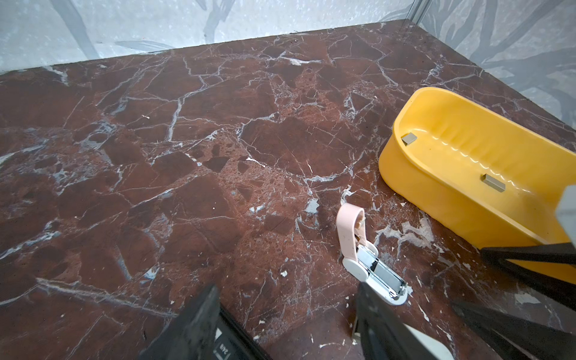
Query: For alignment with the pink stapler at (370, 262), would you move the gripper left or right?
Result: Right
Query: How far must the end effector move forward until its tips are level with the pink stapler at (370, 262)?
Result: About 8.0 centimeters
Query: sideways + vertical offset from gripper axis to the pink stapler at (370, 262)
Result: 8.4 centimeters right, 6.9 centimeters down
